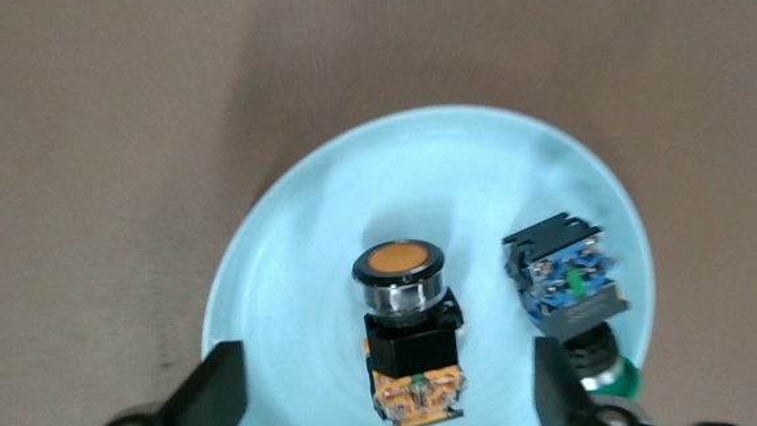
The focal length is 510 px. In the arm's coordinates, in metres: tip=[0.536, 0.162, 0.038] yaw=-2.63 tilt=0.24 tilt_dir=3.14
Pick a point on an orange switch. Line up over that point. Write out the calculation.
Orange switch: pixel (404, 333)
Going straight down, the gripper lands at: (385, 322)
Error right in the picture ~ 0.006 m
Error up in the picture ~ -0.005 m
Picture right, in the arm's axes = (cos(yaw), sin(yaw)) = (cos(-2.63), sin(-2.63)) = (-0.872, -0.490)
Picture up, in the arm's axes = (-sin(yaw), cos(yaw)) = (0.490, -0.872)
Move = error right * picture right + error up * picture up = 0.006 * (-0.872, -0.490) + (-0.005) * (0.490, -0.872) = (-0.008, 0.001) m
Goal = tip + move = (0.536, 0.162) + (-0.008, 0.001) = (0.528, 0.163) m
Length of the move = sqrt((-0.008)**2 + 0.001**2) = 0.008 m
Lined up to begin with (within 0.02 m)? 0.008 < 0.02, so yes
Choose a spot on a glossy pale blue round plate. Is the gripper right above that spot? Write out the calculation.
Glossy pale blue round plate: pixel (329, 232)
Going straight down, the gripper lands at: (385, 322)
Error right in the picture ~ -0.018 m
Error up in the picture ~ 0.025 m
Picture right, in the arm's axes = (cos(yaw), sin(yaw)) = (cos(-2.63), sin(-2.63)) = (-0.872, -0.490)
Picture up, in the arm's axes = (-sin(yaw), cos(yaw)) = (0.490, -0.872)
Move = error right * picture right + error up * picture up = -0.018 * (-0.872, -0.490) + 0.025 * (0.490, -0.872) = (0.028, -0.013) m
Goal = tip + move = (0.536, 0.162) + (0.028, -0.013) = (0.564, 0.149) m
Length of the move = sqrt(0.028**2 + (-0.013)**2) = 0.031 m
Lined up (within 0.02 m)? 0.031 >= 0.02, so no
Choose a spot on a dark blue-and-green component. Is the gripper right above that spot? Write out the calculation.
Dark blue-and-green component: pixel (569, 280)
Going straight down, the gripper lands at: (385, 322)
Error right in the picture ~ 0.072 m
Error up in the picture ~ 0.006 m
Picture right, in the arm's axes = (cos(yaw), sin(yaw)) = (cos(-2.63), sin(-2.63)) = (-0.872, -0.490)
Picture up, in the arm's axes = (-sin(yaw), cos(yaw)) = (0.490, -0.872)
Move = error right * picture right + error up * picture up = 0.072 * (-0.872, -0.490) + 0.006 * (0.490, -0.872) = (-0.060, -0.041) m
Goal = tip + move = (0.536, 0.162) + (-0.060, -0.041) = (0.476, 0.121) m
Length of the move = sqrt((-0.060)**2 + (-0.041)**2) = 0.073 m
Lined up (within 0.02 m)? 0.073 >= 0.02, so no
